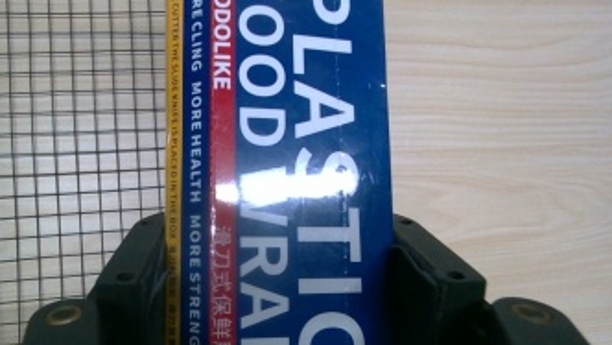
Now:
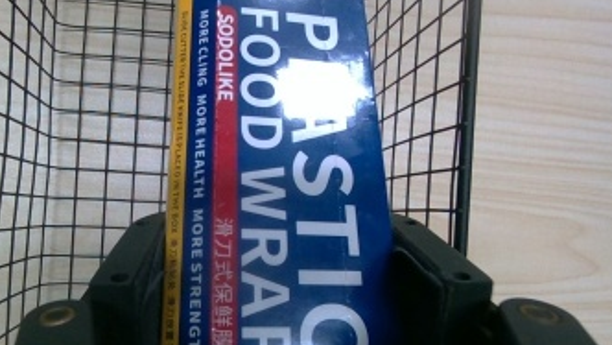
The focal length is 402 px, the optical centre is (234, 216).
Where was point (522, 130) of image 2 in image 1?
hidden
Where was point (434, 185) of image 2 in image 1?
hidden
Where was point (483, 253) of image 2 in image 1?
hidden
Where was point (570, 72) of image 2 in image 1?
hidden
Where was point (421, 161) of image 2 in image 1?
hidden
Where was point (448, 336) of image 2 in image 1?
on the gripper
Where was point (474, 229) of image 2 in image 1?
hidden
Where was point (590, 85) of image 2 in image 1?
hidden
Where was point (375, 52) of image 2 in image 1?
hidden
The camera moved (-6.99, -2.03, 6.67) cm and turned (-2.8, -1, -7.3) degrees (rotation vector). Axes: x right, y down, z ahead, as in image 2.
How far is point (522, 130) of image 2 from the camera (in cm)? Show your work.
Match in image 1: hidden, so can't triangulate
Estimated depth ≈ 20.8 cm
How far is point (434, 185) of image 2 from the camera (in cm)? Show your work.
Match in image 1: hidden, so can't triangulate
Estimated depth ≈ 20.3 cm
